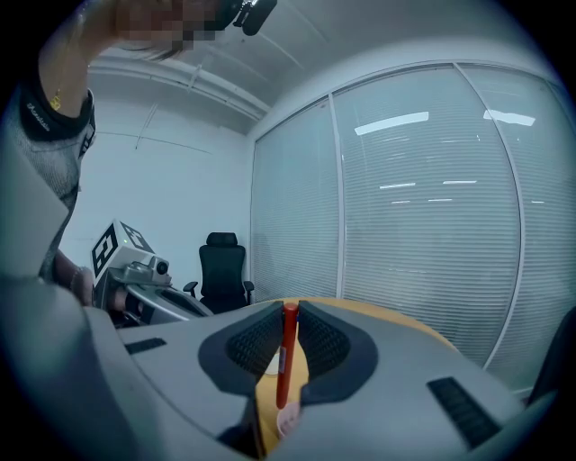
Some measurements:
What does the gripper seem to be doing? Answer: Gripping or picking up a red pen-like object
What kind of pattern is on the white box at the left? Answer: Black and white square marker patterns
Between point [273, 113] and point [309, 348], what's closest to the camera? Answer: point [309, 348]
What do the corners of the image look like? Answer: Dark and rounded off
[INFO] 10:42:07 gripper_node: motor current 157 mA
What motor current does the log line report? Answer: The log line reports a motor current of 157 mA.
